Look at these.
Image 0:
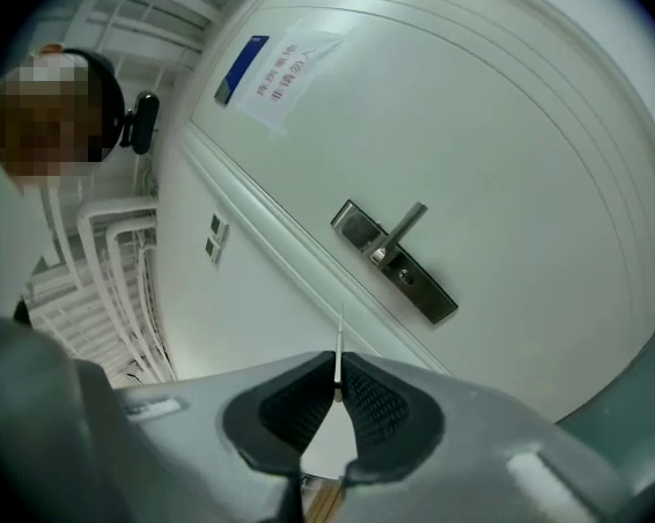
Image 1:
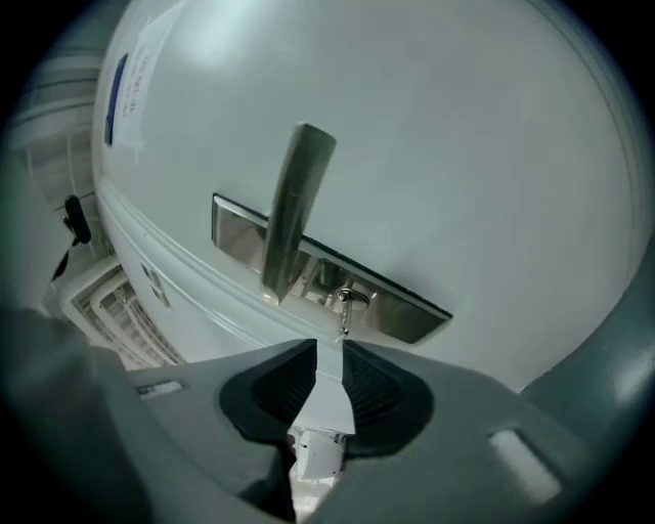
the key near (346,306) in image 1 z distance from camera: 6 in
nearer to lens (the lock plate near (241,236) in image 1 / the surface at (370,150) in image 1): The surface at (370,150) in image 1
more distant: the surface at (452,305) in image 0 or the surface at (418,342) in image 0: The surface at (418,342) in image 0
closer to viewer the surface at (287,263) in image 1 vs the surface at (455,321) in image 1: The surface at (287,263) in image 1
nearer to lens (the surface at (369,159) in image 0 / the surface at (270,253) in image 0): The surface at (369,159) in image 0
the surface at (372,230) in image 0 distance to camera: 14 in
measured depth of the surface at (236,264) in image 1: 7 in
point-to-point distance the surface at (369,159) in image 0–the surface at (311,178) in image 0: 5 in
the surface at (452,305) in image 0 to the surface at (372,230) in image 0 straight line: 9 in
